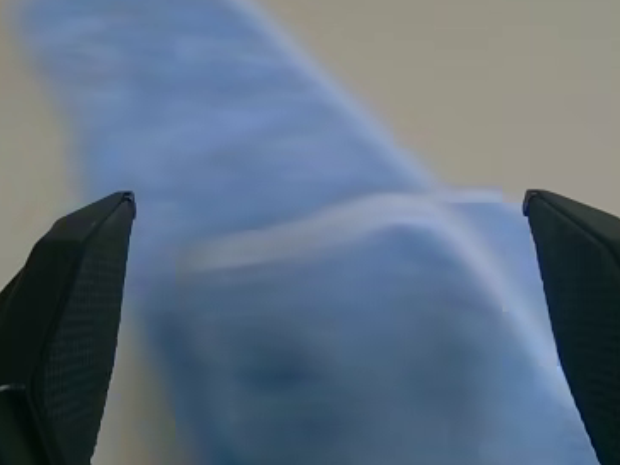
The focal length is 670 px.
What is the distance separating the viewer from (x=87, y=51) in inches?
11.59

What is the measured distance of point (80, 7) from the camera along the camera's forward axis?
31.4 centimetres

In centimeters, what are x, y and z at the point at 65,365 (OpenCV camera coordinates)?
(-3.2, 1.8, 8.9)

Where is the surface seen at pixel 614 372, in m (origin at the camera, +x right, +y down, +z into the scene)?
(0.043, 0.019, 0.098)

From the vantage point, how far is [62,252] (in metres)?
0.099

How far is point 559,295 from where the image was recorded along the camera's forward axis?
11.8cm

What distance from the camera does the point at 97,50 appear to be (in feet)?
0.970

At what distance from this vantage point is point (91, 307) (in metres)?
0.100

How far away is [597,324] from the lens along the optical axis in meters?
0.104

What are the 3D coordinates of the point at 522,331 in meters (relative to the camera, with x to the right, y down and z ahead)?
(0.070, 0.032, 0.229)

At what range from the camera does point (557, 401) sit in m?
0.216

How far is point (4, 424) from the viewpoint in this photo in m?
0.079
